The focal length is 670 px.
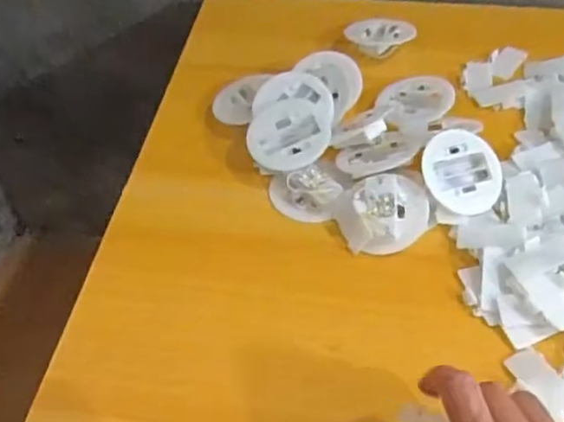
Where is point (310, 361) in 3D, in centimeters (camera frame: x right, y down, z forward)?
(1.9, 10.0, 44.6)

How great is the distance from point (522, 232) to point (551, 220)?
0.092 ft

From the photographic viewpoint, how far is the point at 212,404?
421 millimetres

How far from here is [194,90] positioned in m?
0.626

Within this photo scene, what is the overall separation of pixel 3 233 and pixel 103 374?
778mm

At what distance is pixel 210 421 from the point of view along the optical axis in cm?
41.4

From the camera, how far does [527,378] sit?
16.46 inches

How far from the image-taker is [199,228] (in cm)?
52.6

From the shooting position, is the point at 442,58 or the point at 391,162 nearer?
the point at 391,162

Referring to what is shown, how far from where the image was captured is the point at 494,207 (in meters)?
0.509

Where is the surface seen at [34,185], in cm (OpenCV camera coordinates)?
(-39.4, -4.1, 107.5)

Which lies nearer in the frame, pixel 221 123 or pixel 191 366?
pixel 191 366

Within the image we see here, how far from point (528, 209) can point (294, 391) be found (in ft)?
0.741

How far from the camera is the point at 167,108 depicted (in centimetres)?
60.8

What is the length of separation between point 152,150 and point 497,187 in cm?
28.4

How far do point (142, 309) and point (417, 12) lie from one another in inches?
17.50

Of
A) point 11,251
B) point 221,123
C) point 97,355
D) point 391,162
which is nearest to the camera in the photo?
point 97,355

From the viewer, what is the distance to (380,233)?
19.09 inches

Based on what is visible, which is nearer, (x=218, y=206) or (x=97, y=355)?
(x=97, y=355)

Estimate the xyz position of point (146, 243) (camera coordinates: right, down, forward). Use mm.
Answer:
(-103, 25, 512)

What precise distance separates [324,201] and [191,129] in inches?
5.79

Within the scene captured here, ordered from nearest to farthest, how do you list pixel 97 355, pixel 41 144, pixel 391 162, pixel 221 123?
1. pixel 97 355
2. pixel 391 162
3. pixel 221 123
4. pixel 41 144

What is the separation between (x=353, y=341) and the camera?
18.35 inches
